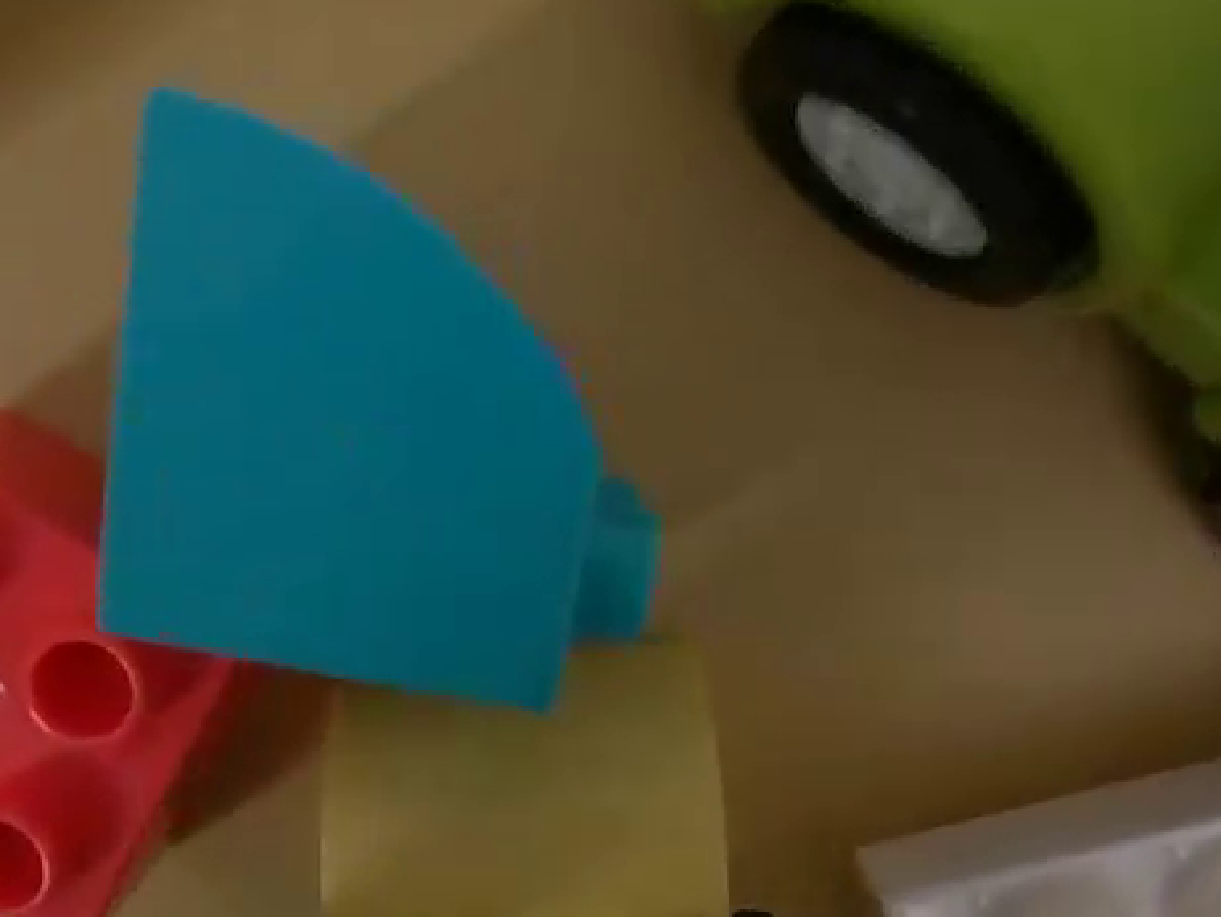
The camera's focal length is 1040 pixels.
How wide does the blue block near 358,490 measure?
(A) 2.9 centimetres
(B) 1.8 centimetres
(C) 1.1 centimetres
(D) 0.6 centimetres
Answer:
(A) 2.9 centimetres
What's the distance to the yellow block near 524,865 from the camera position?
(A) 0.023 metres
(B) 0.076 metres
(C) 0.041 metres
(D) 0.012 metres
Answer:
(B) 0.076 metres
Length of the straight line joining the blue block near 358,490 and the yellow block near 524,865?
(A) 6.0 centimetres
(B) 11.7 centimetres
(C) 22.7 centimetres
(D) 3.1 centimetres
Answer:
(D) 3.1 centimetres
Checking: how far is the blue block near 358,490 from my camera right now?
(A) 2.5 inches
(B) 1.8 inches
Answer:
(A) 2.5 inches
